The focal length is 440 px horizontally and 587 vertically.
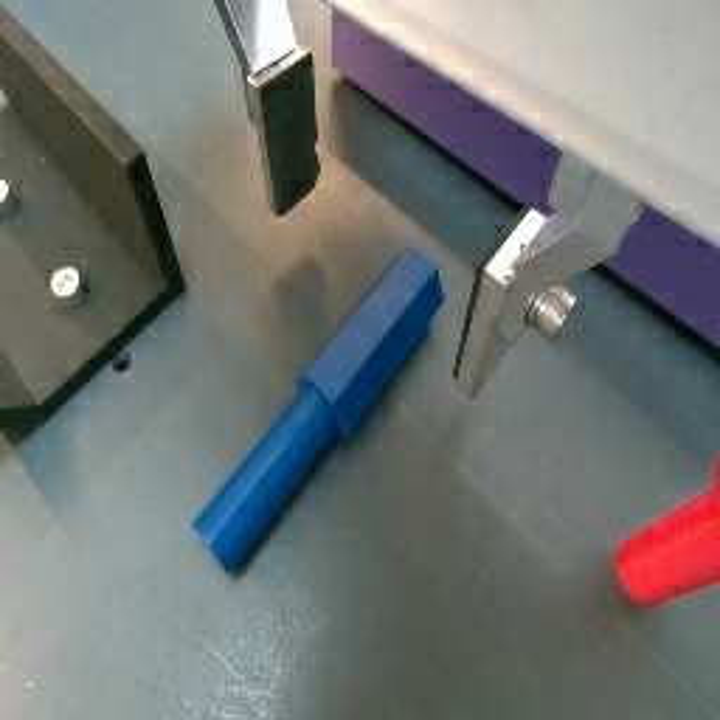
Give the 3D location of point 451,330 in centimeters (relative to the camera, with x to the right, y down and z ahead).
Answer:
(3.8, -0.8, 16.8)

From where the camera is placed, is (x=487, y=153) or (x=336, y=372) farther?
(x=487, y=153)

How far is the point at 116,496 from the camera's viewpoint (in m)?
0.136

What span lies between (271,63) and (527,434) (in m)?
0.131

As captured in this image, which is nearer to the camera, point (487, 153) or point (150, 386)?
point (150, 386)

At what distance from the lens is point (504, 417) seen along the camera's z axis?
0.505 feet

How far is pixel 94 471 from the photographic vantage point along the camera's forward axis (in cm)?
13.9

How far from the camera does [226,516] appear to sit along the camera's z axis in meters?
0.118

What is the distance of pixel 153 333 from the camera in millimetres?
161

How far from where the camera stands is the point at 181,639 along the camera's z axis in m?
0.121

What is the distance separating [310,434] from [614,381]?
4.53 inches

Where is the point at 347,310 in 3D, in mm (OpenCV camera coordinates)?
(-2, -14, 169)

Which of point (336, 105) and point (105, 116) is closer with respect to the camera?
point (105, 116)

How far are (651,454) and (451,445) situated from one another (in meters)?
0.070

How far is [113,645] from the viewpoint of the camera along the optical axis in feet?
0.392

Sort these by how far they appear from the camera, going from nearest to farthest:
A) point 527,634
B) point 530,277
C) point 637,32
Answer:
point 637,32 < point 530,277 < point 527,634

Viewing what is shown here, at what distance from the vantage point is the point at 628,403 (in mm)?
159

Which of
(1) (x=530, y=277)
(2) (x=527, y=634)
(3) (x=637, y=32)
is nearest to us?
(3) (x=637, y=32)

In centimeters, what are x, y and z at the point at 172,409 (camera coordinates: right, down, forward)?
(-6.1, 1.3, 14.9)

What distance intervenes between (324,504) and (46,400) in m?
0.094

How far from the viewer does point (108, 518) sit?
133mm

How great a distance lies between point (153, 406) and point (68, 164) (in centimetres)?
8.6

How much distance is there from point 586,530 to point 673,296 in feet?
0.264
